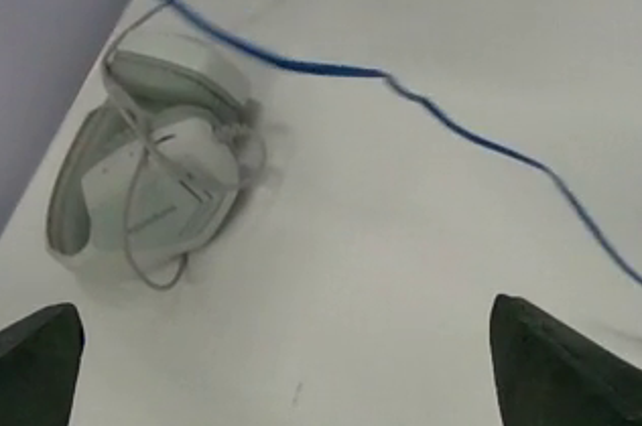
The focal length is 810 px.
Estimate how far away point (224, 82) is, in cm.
55.2
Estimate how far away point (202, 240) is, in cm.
55.7
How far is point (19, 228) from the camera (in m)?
0.755
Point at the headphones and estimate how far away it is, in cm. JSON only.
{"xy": [153, 175], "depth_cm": 50.8}
